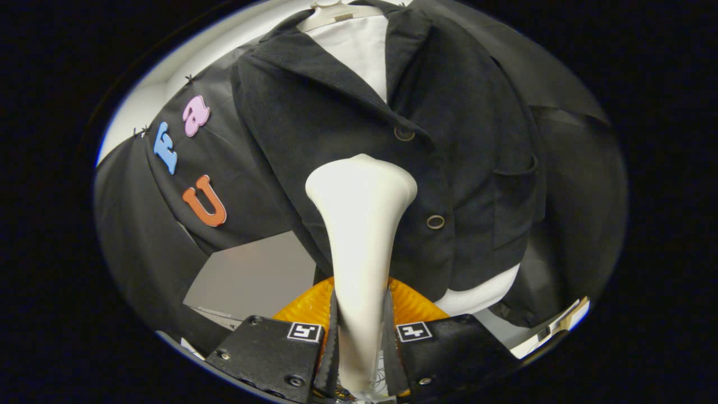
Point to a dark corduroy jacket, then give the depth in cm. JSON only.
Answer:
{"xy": [337, 123], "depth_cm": 16.9}

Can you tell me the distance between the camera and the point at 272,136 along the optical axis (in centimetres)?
18.0

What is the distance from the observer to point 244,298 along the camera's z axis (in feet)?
0.87

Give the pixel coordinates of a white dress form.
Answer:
(359,50)

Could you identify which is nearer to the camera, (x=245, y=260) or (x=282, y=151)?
(x=282, y=151)

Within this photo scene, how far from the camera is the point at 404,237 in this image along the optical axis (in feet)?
0.70

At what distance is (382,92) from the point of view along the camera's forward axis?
15.8 cm

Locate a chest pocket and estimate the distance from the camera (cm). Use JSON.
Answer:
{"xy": [513, 202], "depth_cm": 19.4}

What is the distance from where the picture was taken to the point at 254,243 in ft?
1.59

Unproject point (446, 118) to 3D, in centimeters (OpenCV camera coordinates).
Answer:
(8.9, -10.8, 15.9)

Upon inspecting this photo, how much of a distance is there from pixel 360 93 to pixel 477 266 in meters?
0.32

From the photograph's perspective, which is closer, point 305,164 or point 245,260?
point 305,164

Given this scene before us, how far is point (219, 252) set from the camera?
501mm

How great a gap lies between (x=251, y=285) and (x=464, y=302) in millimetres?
443

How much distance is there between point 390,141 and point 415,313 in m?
0.17

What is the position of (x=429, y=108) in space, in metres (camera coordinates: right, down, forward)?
(0.070, -0.120, 0.157)

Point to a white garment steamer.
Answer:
[362,224]

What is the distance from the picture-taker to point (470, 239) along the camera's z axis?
0.750 feet

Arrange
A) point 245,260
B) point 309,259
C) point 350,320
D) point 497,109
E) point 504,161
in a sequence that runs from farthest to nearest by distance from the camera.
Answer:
point 245,260 > point 309,259 > point 504,161 > point 497,109 > point 350,320

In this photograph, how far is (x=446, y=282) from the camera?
0.23 metres

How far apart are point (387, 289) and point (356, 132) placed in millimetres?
165
